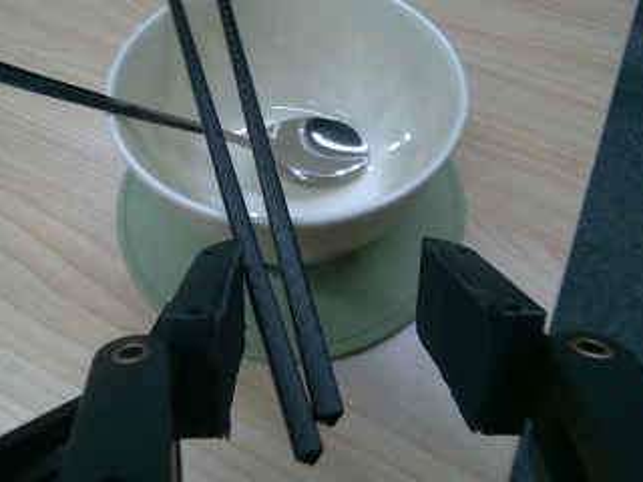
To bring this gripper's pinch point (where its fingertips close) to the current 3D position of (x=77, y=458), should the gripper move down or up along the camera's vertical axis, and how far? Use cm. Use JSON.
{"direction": "down", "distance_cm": 1.8}

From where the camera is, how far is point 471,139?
0.233 meters

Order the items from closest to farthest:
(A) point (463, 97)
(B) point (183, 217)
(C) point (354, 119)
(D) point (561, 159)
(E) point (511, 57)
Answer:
(B) point (183, 217), (A) point (463, 97), (C) point (354, 119), (D) point (561, 159), (E) point (511, 57)

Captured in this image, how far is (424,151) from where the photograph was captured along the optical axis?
0.165 metres

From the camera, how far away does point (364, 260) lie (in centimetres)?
19.0

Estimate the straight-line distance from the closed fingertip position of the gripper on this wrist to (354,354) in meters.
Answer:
0.073

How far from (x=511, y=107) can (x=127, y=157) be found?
207 mm

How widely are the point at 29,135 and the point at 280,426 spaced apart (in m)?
0.196

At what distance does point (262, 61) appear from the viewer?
0.636ft

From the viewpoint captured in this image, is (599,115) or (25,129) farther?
(599,115)

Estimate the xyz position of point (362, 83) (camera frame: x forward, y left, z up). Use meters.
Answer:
(0.195, -0.018, 0.070)

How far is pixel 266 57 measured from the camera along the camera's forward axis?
0.634ft

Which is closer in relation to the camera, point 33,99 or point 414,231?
point 414,231

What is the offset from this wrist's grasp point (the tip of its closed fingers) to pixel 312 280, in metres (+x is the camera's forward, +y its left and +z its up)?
(0.072, 0.006, -0.010)

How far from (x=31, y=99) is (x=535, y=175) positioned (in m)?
0.272

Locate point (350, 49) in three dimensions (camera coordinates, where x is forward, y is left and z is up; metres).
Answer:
(0.189, -0.012, 0.083)

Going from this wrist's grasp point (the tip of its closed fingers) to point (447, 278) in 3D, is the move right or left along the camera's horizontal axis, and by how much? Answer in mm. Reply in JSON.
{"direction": "right", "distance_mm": 23}

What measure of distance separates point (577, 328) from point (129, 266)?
3.073 ft

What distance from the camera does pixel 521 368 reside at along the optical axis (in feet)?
0.241

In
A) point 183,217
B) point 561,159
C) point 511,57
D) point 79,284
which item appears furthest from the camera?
point 511,57

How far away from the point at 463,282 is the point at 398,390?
0.100 m

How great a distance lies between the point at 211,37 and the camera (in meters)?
0.177

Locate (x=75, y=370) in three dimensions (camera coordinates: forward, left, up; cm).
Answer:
(16.4, 9.6, -5.1)

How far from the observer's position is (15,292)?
17.8 cm

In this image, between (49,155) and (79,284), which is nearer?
(79,284)

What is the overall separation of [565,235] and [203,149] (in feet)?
0.555

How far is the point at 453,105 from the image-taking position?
151 mm
